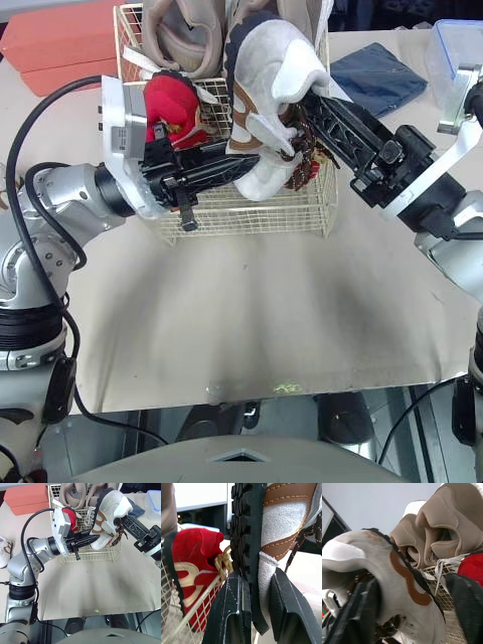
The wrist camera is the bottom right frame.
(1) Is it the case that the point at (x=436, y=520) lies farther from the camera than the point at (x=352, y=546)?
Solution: Yes
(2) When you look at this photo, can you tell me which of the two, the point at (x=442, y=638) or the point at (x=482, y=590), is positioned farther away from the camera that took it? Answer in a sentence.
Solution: Measured from the camera, the farther of the point at (x=442, y=638) and the point at (x=482, y=590) is the point at (x=442, y=638).
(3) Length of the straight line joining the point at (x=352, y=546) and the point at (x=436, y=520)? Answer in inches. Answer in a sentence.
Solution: The straight-line distance between the point at (x=352, y=546) and the point at (x=436, y=520) is 4.6 inches.
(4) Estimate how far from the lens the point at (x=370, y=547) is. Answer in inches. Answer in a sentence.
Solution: Relative to the camera, the point at (x=370, y=547) sits at a depth of 3.6 inches.
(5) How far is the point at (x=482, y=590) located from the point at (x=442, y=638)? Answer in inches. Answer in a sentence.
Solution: The estimated distance from the point at (x=442, y=638) to the point at (x=482, y=590) is 2.9 inches.
